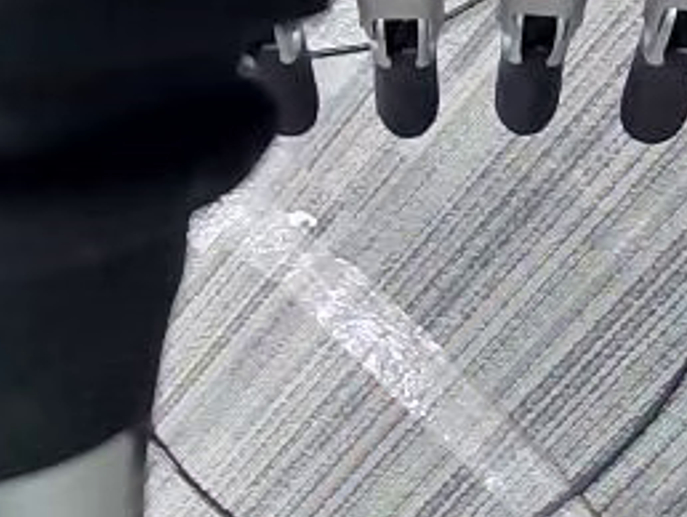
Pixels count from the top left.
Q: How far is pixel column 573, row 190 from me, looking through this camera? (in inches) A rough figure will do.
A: Roughly 23 inches.
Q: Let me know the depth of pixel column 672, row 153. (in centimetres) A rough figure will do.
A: Roughly 56 centimetres.
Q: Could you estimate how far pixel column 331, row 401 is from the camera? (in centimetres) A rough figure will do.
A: Roughly 63 centimetres.
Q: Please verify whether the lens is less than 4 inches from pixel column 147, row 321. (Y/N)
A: Y.
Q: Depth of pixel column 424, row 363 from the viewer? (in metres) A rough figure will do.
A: Roughly 0.61 metres.
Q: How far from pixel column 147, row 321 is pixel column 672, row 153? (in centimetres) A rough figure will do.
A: Roughly 56 centimetres.
